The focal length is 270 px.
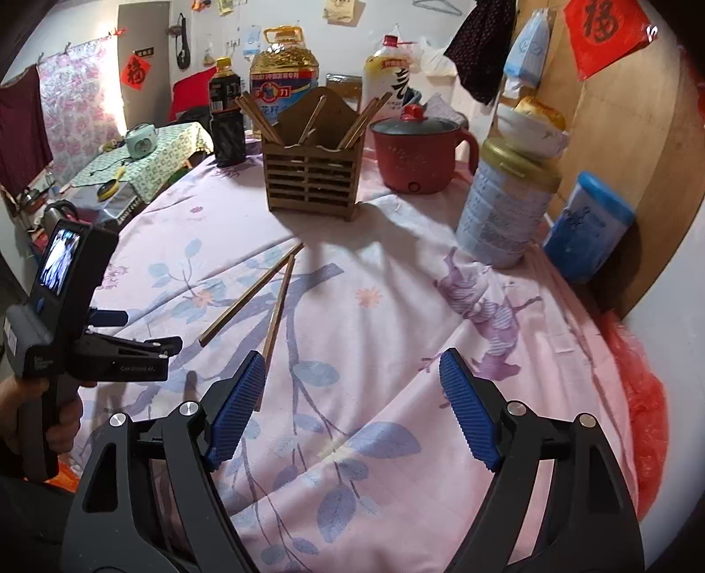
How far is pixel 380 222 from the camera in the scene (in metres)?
0.423

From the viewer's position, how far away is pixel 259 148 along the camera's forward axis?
0.589 metres

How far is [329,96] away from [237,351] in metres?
0.368

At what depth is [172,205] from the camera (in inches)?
16.92

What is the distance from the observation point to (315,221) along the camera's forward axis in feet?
1.374

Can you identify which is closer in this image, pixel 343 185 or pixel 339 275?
pixel 339 275

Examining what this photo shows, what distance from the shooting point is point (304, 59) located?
1.478ft

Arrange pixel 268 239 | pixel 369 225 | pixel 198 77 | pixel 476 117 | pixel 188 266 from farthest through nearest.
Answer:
pixel 198 77 → pixel 476 117 → pixel 369 225 → pixel 268 239 → pixel 188 266

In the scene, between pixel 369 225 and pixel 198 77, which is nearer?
pixel 369 225

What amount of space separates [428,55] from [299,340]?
248.6cm

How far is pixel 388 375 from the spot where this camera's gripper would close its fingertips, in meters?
0.143

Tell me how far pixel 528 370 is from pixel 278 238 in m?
0.376

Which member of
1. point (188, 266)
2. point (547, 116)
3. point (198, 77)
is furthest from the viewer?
point (198, 77)

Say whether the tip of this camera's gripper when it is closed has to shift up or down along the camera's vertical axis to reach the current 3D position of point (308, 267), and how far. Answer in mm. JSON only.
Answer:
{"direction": "up", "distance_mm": 56}

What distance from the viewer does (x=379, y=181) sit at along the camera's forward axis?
533 mm

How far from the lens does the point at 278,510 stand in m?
0.153

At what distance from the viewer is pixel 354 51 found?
5.794ft

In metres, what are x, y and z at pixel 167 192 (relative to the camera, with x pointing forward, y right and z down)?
(0.442, -0.384, -0.186)

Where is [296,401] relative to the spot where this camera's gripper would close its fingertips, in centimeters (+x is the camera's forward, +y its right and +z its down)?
(10.1, -5.4, 7.3)

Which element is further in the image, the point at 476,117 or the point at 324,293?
the point at 476,117

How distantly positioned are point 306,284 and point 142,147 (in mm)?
1721

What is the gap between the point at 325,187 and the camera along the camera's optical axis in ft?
1.273

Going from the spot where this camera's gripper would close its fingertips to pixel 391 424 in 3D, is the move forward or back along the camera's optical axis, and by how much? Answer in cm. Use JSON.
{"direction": "forward", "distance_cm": 9.2}

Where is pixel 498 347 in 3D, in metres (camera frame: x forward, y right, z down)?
(0.281, 0.171, 0.076)

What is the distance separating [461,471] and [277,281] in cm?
29.3

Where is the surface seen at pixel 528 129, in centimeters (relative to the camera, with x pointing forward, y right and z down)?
(24.8, 22.1, -19.2)

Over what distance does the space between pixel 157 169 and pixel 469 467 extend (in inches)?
76.26
